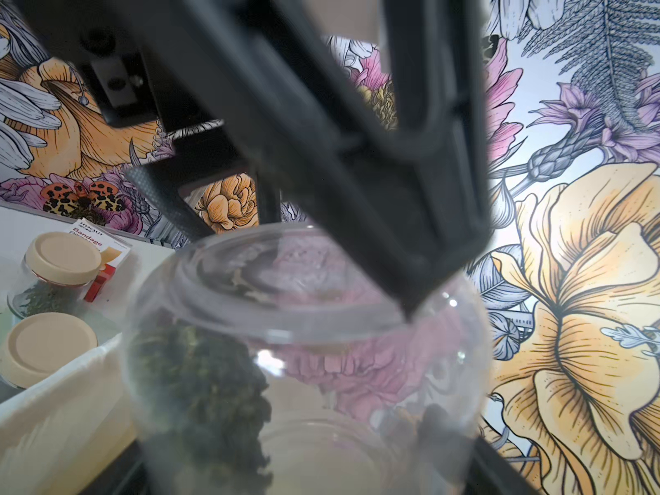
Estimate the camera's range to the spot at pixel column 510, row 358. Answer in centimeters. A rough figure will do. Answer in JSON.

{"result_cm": 34}

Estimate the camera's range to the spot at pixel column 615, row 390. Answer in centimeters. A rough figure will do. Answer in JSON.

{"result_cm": 29}

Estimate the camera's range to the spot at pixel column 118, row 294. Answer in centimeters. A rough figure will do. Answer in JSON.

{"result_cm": 50}

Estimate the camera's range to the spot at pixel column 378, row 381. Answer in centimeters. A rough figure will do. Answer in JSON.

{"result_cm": 6}

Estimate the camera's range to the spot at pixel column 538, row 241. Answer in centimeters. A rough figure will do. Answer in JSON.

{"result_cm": 35}

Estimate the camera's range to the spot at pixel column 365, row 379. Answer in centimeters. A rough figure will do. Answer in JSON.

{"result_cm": 6}

